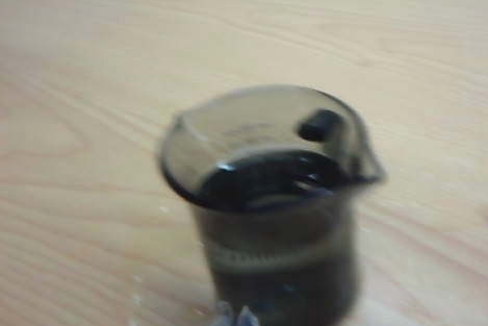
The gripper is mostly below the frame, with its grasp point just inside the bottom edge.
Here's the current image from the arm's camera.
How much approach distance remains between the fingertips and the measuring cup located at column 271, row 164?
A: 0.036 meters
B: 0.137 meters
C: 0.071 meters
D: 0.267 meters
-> C
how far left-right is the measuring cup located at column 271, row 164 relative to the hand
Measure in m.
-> right: 0.004 meters
